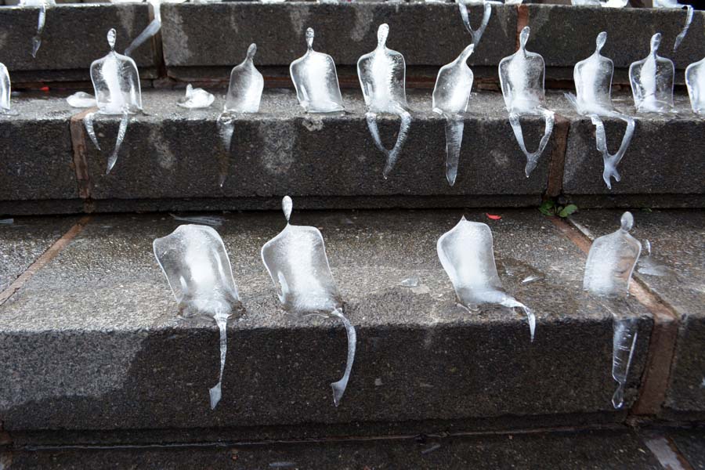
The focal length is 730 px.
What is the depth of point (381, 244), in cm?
103.1
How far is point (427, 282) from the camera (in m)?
0.928
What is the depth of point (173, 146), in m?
1.060
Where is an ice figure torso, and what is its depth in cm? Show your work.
Pixel: (316, 80)
Edge pixels: (306, 30), (326, 112)
Apparent span = sqrt((326 - 306)**2 + (112 - 30)**2) = 84 px
Real span ~ 13.0 cm
Depth = focal length * real span / apparent span = 730 * 13.0 / 84 = 113.0 cm
